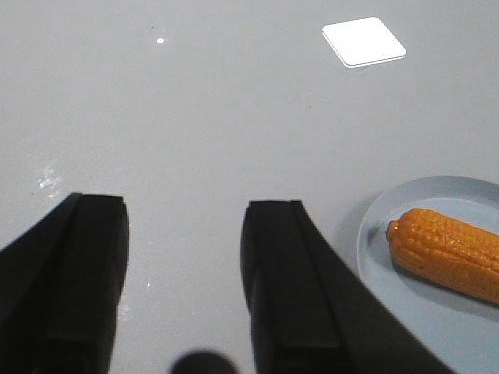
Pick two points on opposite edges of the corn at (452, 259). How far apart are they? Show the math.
Physical size ≈ 4.9 cm
Endpoints: (443, 285), (467, 223)
Size in the image = √((467 − 443)² + (285 − 223)²) = 66 px
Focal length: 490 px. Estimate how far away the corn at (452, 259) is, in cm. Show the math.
Distance = focal length × physical size / size in the image = 490 × 4.9 / 66 = 36.4 cm
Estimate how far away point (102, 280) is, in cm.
8.8
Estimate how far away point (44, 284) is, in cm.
8.4
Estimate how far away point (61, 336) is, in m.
0.08
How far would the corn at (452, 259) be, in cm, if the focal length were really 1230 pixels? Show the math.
Distance = focal length × physical size / size in the image = 1230 × 4.9 / 66 = 91.3 cm
